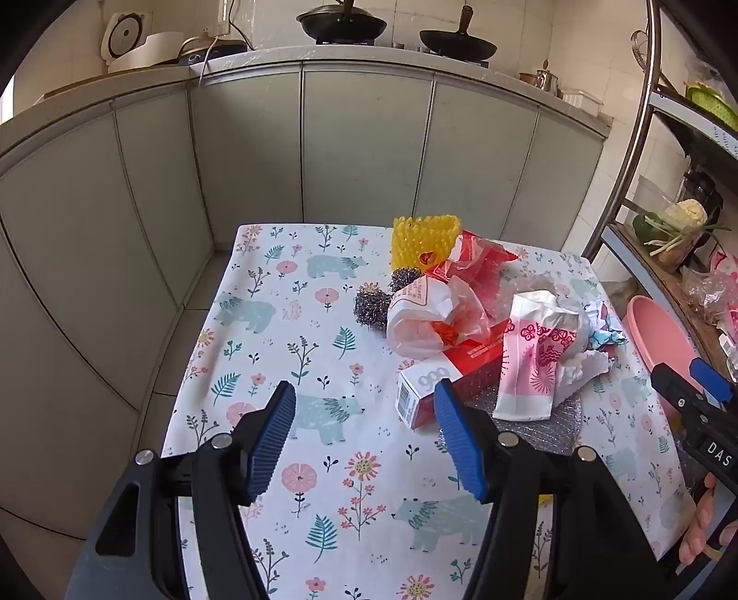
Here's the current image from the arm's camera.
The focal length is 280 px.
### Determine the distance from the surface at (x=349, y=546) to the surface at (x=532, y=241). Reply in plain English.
I get 129.6 cm.

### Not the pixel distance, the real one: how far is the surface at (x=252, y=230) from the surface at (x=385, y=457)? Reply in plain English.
Approximately 29.3 cm.

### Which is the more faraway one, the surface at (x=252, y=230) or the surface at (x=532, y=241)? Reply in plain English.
Looks like the surface at (x=532, y=241).

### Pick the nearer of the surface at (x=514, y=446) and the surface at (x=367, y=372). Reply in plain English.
The surface at (x=514, y=446) is in front.

